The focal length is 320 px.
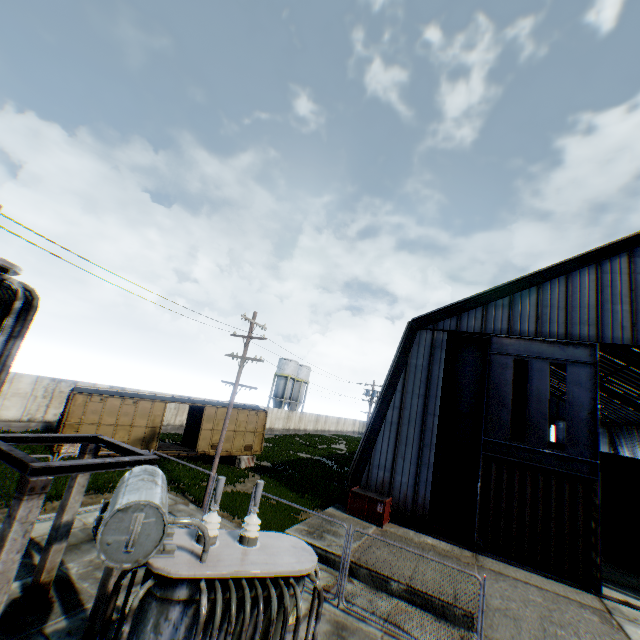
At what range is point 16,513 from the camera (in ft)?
16.7

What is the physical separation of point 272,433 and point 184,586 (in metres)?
44.2

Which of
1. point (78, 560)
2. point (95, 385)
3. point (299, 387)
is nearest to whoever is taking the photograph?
point (78, 560)

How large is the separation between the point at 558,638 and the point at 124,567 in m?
12.9

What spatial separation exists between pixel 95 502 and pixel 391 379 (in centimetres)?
1532

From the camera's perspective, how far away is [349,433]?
76500 millimetres

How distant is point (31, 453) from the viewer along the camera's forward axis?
656 inches

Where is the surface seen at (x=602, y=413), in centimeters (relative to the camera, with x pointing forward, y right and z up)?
(4697, 4146, -1372)

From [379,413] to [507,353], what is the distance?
25.1 feet

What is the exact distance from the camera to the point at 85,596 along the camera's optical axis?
306 inches

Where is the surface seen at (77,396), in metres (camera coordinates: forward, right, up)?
(18.25, -13.83, -4.36)

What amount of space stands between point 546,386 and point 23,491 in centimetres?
1920

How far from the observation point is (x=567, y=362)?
1576 cm

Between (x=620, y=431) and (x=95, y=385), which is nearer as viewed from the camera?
(x=95, y=385)

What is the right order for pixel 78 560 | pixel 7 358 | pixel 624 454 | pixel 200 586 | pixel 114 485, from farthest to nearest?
pixel 624 454
pixel 114 485
pixel 78 560
pixel 7 358
pixel 200 586

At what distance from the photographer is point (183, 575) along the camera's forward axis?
450 centimetres

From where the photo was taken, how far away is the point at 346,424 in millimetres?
74312

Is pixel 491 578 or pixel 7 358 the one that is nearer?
pixel 7 358

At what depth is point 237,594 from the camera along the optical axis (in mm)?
4871

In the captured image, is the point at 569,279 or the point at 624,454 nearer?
the point at 569,279

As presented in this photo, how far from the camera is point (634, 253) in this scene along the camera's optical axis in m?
16.2

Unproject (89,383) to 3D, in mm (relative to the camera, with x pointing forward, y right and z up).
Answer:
(23922, -17231, -4747)

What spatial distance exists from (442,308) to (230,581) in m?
17.1
